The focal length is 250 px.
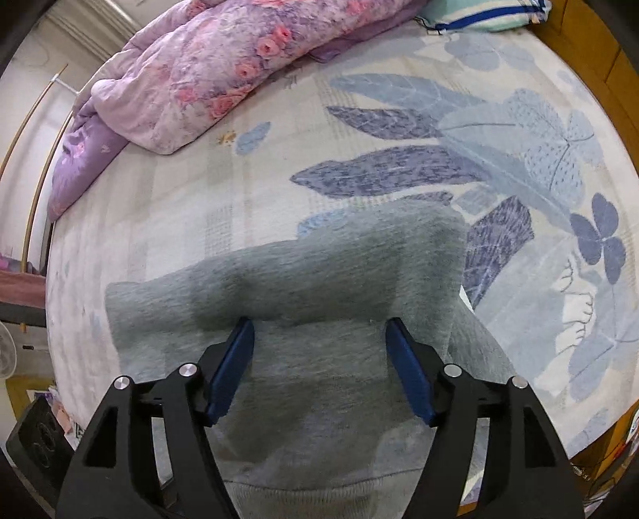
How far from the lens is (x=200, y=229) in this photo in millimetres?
359

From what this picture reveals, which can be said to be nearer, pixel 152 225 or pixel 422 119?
pixel 422 119

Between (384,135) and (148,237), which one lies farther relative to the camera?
(148,237)

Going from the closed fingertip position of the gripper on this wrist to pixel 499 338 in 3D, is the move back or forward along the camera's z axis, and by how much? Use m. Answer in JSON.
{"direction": "forward", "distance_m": 0.090}

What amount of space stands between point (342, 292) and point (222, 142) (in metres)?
0.41

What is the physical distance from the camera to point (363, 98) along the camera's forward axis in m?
0.32

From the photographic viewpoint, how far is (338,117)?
0.33 metres

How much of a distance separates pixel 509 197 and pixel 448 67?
0.27 m

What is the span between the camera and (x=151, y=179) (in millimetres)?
430

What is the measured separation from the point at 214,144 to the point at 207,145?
0.066 ft

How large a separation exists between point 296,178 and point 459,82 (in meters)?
0.33

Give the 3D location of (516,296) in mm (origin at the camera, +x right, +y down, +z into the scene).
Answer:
(234, 43, 220)

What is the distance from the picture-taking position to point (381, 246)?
94mm

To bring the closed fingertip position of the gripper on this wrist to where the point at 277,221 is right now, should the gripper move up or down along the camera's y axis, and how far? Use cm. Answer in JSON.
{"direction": "up", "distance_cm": 8.7}

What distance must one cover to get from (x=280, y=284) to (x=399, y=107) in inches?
13.44

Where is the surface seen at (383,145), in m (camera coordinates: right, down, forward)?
(0.087, -0.154, 0.300)

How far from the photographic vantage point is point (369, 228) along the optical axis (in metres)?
0.09

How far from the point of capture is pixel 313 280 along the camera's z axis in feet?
0.33

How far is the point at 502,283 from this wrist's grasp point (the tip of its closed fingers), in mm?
234

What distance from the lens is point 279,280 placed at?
10.0cm

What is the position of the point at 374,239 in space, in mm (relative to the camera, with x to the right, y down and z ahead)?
(21, -8, 93)

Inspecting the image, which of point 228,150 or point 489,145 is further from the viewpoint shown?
point 228,150

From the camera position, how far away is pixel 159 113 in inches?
15.22

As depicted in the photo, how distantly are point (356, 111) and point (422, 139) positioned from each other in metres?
0.11

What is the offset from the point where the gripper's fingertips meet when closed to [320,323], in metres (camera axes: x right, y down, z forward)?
(0.000, -0.007, -0.019)
